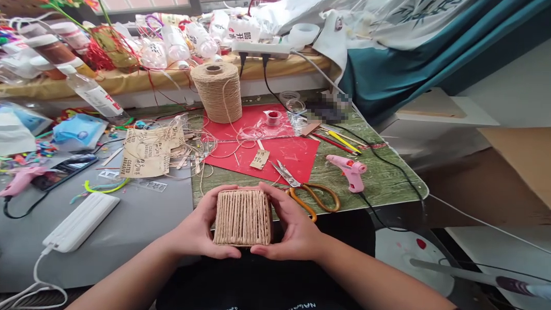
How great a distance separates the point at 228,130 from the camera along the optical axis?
51.3cm

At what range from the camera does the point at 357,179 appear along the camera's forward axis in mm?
415

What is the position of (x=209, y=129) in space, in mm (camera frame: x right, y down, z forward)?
(-219, -113, 510)

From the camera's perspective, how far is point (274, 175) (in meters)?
0.440

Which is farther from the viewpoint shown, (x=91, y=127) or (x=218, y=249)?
(x=91, y=127)

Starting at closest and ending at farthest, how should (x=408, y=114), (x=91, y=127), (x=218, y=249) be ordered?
(x=218, y=249)
(x=91, y=127)
(x=408, y=114)

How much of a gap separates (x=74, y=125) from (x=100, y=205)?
337 millimetres

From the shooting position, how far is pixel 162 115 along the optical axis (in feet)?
1.761

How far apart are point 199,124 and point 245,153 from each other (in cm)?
22.5

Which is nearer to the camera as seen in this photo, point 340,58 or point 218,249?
point 218,249

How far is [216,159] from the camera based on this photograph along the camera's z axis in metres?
0.449

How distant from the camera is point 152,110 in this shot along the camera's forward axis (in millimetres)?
543

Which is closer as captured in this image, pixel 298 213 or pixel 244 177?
pixel 298 213

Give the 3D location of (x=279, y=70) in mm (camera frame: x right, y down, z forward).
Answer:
(6, -343, 521)

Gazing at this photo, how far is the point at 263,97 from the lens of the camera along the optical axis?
649 mm

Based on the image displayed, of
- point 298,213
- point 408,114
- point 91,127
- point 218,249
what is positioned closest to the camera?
point 218,249

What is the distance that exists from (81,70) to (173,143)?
34.1 cm

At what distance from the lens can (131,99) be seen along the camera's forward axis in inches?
21.56

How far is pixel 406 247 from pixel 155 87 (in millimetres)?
1520

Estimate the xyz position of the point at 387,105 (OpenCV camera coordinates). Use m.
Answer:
(0.408, -0.246, 0.707)

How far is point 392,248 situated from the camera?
999mm

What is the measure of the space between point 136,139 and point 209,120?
239 millimetres

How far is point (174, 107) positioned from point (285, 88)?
1.418 feet
